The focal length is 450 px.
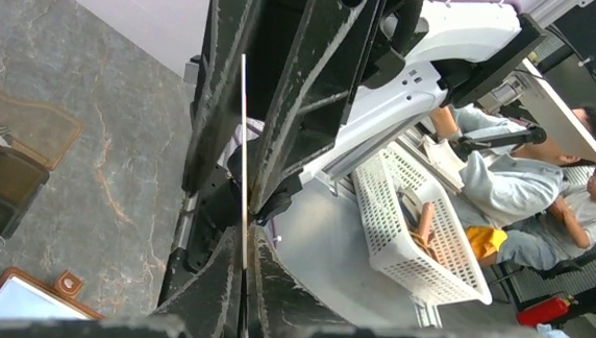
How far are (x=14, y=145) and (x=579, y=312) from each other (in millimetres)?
4111

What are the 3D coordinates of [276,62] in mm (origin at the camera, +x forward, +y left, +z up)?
(184, 9, 43)

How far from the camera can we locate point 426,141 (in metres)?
1.469

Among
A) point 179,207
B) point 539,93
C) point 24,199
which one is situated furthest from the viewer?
point 539,93

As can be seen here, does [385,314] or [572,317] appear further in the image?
[572,317]

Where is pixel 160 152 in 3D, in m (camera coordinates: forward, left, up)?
(0.605, 0.190, 0.022)

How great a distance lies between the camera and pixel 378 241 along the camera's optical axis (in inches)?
32.97

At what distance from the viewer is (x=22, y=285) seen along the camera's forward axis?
1.169ft

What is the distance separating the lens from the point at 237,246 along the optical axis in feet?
0.390

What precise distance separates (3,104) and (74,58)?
155 mm

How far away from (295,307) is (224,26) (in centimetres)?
10.5

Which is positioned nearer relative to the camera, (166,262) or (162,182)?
(166,262)

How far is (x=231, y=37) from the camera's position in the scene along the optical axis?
0.152 metres

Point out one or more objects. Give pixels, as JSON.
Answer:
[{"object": "card", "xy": [244, 135]}]

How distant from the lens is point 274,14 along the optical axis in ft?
0.568

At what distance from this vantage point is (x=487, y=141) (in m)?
1.504

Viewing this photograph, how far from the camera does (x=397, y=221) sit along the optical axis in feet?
2.664

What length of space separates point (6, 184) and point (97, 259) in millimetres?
114
